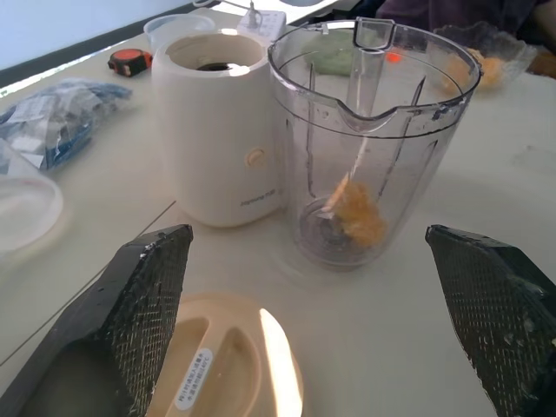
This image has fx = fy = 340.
Between pixel (376, 241) and the cream lid at (252, 347), the lens is nearest to the cream lid at (252, 347).
Pixel (367, 120) sits one hundred seventy-eight millimetres from the camera.
Relative to the camera, pixel (34, 253) sits at a depth of three hundred thirty-one millimetres.
Pixel (529, 162) appears at a camera distance of four hundred thirty-five millimetres.
The real-world distance between the cream lid at (252, 347) and pixel (376, 241) is approximately one hundred thirty-four millimetres.
The distance from the camera to pixel (480, 360) is seventy-five millimetres.
